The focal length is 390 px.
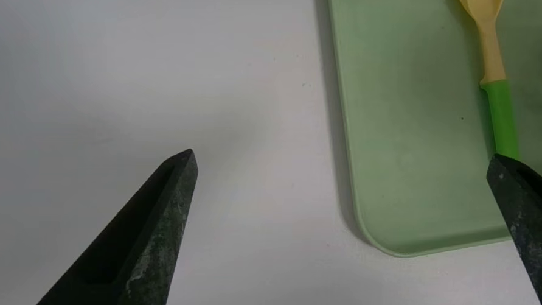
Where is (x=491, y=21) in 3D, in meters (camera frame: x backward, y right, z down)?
(-0.256, 0.149, -0.089)

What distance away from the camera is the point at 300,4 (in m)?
0.26

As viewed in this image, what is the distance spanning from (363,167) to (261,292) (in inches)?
4.03

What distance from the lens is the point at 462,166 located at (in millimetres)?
257

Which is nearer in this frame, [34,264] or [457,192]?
[34,264]

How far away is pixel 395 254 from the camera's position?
238 millimetres

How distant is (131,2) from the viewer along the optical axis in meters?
0.25

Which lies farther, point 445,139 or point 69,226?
point 445,139

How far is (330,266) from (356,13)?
16.7 centimetres

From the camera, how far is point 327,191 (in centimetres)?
25.1

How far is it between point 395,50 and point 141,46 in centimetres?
16.2

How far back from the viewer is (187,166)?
11.7cm

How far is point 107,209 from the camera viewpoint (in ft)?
0.79

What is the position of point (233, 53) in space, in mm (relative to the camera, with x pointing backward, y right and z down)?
(-254, -23, -62)

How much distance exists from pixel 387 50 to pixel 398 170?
0.265 ft

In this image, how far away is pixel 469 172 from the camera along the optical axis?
0.844 feet

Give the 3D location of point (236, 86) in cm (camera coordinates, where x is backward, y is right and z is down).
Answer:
(-25.3, -2.0, -4.1)

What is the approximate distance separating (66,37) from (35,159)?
7.4cm

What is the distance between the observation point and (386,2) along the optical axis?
0.26 metres

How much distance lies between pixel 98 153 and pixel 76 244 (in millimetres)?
55
